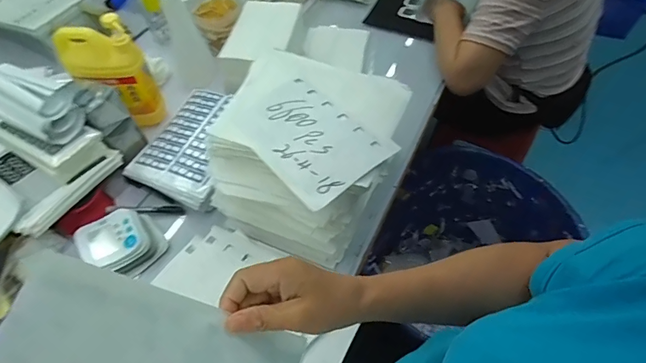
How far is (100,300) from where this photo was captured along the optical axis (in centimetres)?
27.9

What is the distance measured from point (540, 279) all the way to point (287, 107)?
0.439 metres

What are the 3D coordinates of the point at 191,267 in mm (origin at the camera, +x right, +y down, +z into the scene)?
(-212, 139, 657)

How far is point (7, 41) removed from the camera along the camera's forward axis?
101.7 cm

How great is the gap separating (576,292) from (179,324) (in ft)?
0.982

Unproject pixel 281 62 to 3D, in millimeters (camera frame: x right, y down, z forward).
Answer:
(-77, -221, 757)

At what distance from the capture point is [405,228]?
1.288 meters

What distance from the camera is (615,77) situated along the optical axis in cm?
97.3

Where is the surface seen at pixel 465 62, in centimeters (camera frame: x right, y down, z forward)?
(32.8, -27.3, 93.6)

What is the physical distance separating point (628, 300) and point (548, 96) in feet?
3.039

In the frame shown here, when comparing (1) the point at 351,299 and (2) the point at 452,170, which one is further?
(2) the point at 452,170

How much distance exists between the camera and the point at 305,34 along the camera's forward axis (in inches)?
42.56

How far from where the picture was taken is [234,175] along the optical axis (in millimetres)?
644

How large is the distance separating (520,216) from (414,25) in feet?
1.939

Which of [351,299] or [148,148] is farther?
[148,148]

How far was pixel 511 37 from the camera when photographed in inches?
35.22

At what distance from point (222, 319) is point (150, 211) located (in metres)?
0.478

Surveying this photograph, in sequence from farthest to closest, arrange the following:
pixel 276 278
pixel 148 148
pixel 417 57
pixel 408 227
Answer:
1. pixel 408 227
2. pixel 417 57
3. pixel 148 148
4. pixel 276 278

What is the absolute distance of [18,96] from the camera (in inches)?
25.47

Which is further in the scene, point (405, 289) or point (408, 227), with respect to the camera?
point (408, 227)

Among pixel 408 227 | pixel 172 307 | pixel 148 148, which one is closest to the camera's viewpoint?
pixel 172 307

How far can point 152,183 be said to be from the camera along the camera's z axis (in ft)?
2.450

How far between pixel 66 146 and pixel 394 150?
531mm
